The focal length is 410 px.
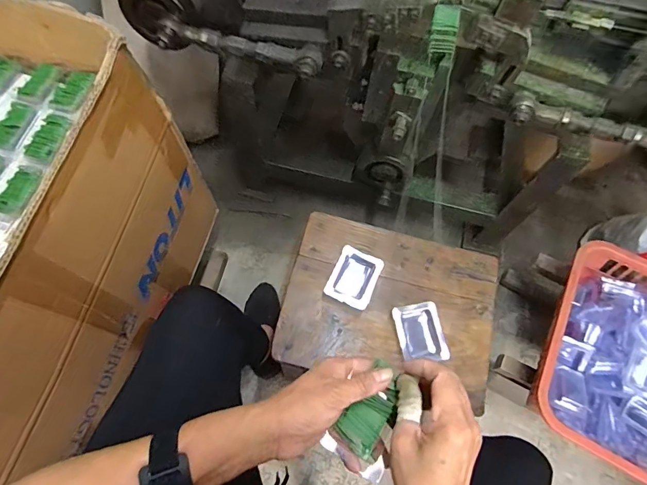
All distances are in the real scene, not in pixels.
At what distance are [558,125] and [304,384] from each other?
586 mm

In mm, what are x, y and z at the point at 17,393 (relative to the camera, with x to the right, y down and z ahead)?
(-313, 155, 418)

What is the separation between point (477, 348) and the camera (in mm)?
611

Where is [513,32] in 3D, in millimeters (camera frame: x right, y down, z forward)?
(267, -295, 572)

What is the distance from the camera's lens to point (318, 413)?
0.33 metres

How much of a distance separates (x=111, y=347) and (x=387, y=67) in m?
0.62

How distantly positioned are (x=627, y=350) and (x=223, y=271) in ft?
2.96

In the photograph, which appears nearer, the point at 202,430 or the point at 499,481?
the point at 202,430

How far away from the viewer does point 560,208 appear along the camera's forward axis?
1237 mm

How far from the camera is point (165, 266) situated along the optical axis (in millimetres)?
705

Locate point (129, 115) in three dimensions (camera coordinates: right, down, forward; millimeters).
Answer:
(-239, -156, 501)

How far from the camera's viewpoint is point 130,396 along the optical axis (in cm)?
55.9

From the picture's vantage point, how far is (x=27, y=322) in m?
0.41

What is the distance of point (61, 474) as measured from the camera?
294 millimetres

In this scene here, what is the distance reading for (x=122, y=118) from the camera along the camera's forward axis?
1.601ft

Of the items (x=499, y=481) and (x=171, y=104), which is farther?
(x=171, y=104)

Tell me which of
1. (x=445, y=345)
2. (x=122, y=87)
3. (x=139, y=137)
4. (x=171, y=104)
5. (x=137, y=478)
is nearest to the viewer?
(x=137, y=478)

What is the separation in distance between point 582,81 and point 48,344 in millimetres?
806

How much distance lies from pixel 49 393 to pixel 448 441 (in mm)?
439

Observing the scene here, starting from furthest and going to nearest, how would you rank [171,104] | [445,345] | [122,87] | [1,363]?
[171,104], [445,345], [122,87], [1,363]

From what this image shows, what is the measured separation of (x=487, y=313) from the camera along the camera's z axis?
0.63 metres

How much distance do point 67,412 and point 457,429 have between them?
1.541ft

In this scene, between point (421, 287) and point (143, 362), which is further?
point (421, 287)
